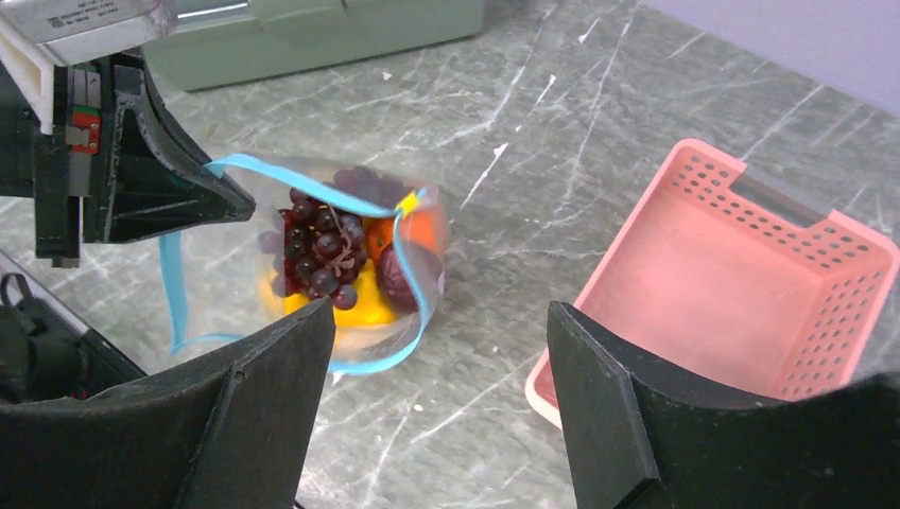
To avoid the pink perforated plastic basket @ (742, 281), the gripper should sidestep left.
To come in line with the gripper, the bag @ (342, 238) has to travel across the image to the right.
